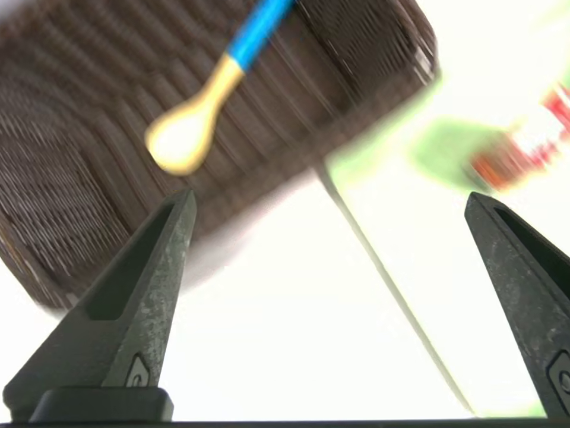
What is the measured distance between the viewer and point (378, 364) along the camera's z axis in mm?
303

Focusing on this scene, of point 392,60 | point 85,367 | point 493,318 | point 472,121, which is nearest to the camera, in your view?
point 85,367

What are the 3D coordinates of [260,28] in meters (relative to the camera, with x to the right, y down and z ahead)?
(-0.020, -0.152, 0.316)

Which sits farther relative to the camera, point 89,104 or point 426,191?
point 89,104

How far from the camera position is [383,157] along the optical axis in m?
0.320

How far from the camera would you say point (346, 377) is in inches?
12.04

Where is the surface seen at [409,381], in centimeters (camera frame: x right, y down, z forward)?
(10.0, 13.3, 29.8)

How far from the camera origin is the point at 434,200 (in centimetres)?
30.9

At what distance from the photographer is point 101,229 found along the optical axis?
1.026 feet

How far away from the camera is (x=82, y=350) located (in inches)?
2.72

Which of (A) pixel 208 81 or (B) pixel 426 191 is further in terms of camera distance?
(A) pixel 208 81

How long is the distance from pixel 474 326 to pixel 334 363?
0.114m

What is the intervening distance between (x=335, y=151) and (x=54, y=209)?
0.213m

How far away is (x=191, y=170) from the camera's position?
0.331 m

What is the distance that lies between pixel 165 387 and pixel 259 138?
0.225 meters

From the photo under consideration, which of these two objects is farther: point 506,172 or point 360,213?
point 360,213

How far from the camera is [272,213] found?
33.1cm

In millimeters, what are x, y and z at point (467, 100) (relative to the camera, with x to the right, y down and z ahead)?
(154, -96, 315)

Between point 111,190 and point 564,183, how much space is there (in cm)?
37.8

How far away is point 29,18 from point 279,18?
0.185 meters

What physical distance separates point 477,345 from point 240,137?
255 millimetres

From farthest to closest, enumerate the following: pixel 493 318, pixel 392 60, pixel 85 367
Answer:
pixel 493 318, pixel 392 60, pixel 85 367

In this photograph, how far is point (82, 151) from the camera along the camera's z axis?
1.135ft
